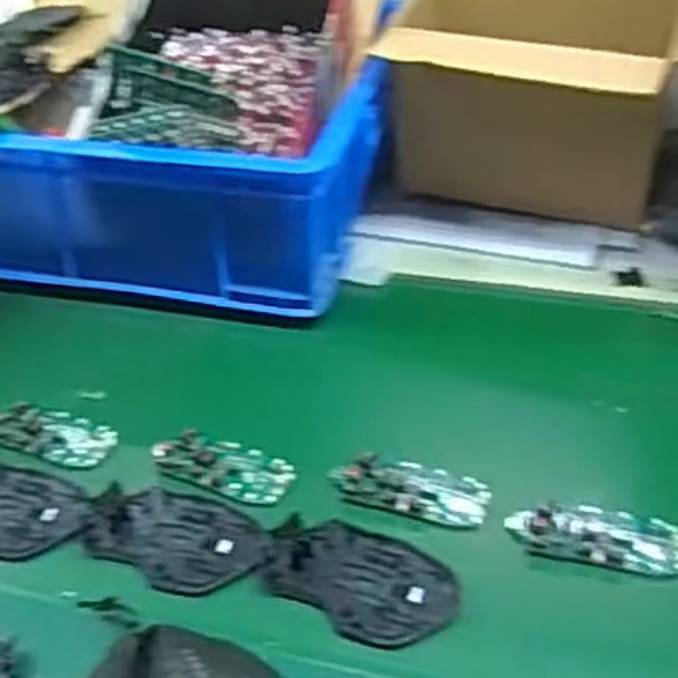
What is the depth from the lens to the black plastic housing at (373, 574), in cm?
56.7
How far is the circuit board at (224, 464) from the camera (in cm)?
65.0
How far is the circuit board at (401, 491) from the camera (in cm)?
62.1
